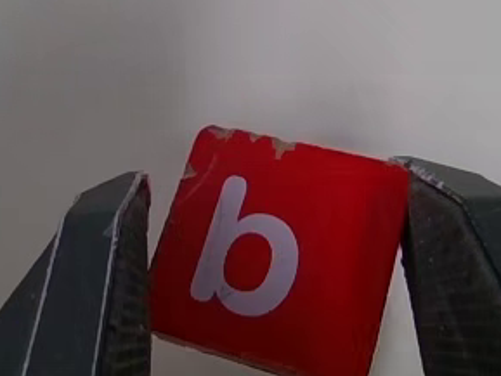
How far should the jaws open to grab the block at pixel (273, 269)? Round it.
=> 3cm
